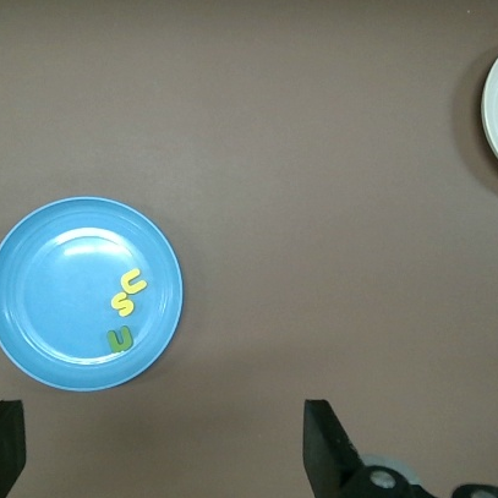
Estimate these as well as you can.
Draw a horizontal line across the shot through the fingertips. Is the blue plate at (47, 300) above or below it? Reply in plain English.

The blue plate at (47, 300) appears above the fingertips in the shot.

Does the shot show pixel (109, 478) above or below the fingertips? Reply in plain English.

In the shot, pixel (109, 478) is below the fingertips.

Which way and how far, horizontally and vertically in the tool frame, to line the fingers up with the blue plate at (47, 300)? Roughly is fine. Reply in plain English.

In gripper coordinates, pointing the fingers straight at the blue plate at (47, 300) calls for a shift of 15 cm left and 4 cm down.

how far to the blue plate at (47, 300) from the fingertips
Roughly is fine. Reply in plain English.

The distance from the fingertips to the blue plate at (47, 300) is 37 cm.

